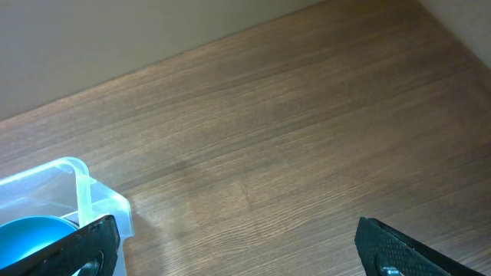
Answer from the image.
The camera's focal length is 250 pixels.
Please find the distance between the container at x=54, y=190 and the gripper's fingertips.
0.331 meters.
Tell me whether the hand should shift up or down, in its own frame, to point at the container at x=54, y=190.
Down.
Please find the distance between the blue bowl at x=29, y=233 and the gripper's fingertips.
0.383 meters.
